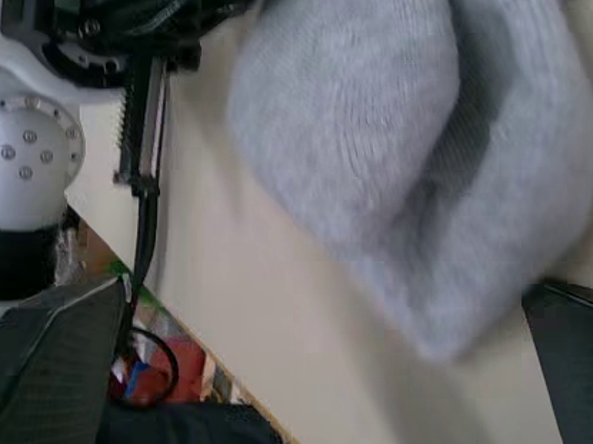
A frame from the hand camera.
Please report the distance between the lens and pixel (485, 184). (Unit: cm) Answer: 9 cm, roughly.
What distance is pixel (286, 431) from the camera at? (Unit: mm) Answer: Depth: 190 mm.
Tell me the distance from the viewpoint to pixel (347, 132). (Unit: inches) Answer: Roughly 4 in from the viewpoint.
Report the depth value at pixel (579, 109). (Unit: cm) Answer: It's roughly 8 cm from the lens.
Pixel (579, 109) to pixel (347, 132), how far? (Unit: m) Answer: Just about 0.03 m.
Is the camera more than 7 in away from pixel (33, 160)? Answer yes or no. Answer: yes
